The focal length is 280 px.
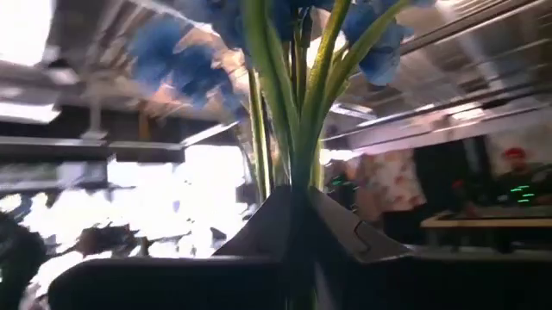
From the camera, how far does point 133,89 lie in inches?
149.82

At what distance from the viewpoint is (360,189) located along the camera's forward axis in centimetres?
430.6

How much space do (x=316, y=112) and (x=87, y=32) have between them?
10.404 ft

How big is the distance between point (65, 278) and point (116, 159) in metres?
4.985

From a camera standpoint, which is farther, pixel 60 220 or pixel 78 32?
pixel 60 220

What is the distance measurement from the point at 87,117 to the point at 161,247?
2314mm

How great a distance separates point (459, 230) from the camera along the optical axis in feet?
7.889

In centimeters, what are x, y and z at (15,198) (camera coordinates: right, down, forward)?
(-339.8, 61.6, 361.7)

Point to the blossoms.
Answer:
(198, 52)

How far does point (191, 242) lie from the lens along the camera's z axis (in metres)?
4.348

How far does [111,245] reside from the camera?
352.6 centimetres

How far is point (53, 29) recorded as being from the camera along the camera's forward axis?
2.337 m

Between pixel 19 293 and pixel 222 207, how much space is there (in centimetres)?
431.8

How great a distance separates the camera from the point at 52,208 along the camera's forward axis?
12.236 ft

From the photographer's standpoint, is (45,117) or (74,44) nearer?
(74,44)

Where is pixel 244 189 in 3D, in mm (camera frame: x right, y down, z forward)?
(-484, 616, 4516)

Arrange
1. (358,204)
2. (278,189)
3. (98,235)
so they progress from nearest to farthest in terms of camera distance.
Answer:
(278,189)
(98,235)
(358,204)

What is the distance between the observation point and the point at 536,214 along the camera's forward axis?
2.138 metres
